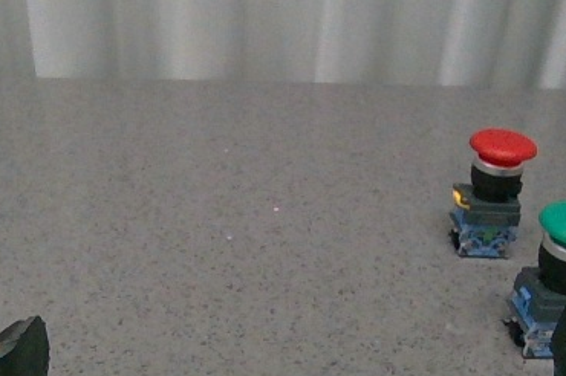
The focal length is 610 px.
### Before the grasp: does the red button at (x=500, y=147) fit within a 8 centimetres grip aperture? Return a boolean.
true

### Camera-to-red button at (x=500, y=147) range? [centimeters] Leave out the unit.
35

